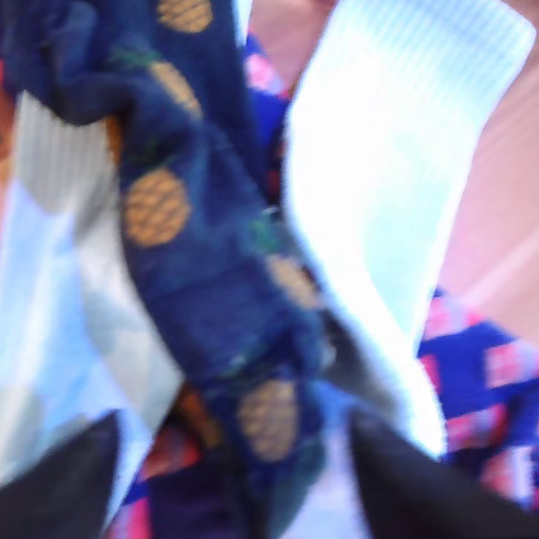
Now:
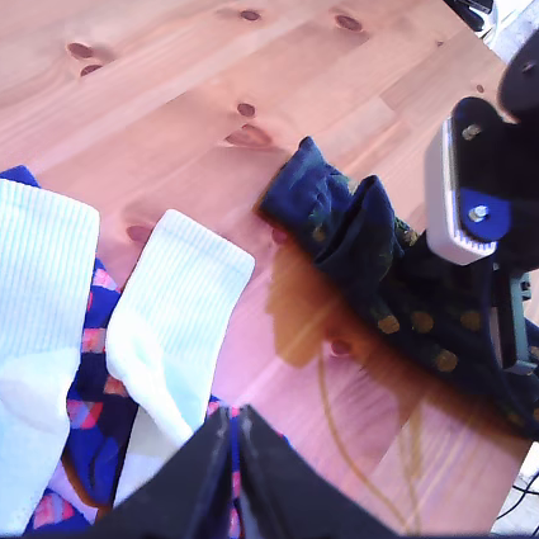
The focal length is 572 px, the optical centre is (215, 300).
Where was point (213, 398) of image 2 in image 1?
[440, 291]
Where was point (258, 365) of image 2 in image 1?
[518, 233]
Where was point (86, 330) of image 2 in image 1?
hidden
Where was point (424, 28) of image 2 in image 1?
out of view
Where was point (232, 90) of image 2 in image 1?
out of view
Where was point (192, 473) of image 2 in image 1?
on the gripper
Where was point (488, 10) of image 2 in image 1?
out of view
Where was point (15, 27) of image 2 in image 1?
out of view
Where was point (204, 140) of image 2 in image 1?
out of view
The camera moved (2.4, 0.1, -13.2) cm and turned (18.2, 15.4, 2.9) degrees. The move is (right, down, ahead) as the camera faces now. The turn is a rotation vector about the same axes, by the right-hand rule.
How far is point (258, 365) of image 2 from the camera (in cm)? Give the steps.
Match in image 1: (518, 233)
Lens distortion: small
Corrected for the turn = (518, 233) rotated by (-18.2, -15.4, -2.9) degrees = (344, 405)
Shift in x = 344 − 258 = 86 px
Pixels from centre = 344 − 215 = 129 px
Depth = (focal length × move right − pixels from centre × move ahead) / shift = (572 × 2.4 − 129 × (-13.2)) / 86 = (1372.8 − (-1702.8)) / 86 = 3075.6 / 86 = 35.8 cm
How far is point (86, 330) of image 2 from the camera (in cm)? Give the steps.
Match in image 1: hidden, so can't triangulate
Depth by eye ≈ 31.0 cm
